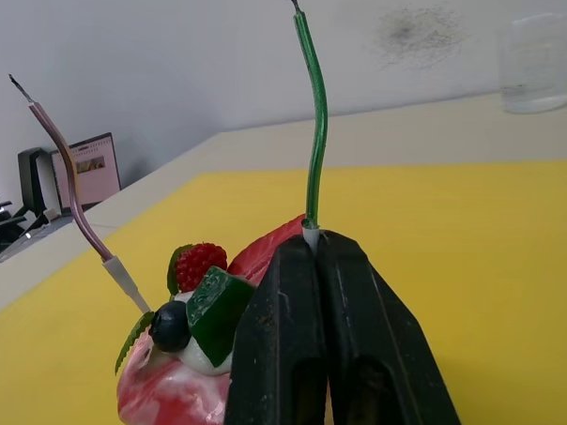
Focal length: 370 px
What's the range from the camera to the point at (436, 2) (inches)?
Depth: 19.7 in.
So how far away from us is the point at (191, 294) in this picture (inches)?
It's about 4.7 in away.
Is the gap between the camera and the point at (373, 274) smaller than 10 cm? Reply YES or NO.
YES
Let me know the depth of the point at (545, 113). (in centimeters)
I'd say 39.9 cm.
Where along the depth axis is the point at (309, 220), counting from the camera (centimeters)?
Roughly 10.0 cm from the viewpoint.
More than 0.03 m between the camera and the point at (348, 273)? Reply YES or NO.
YES
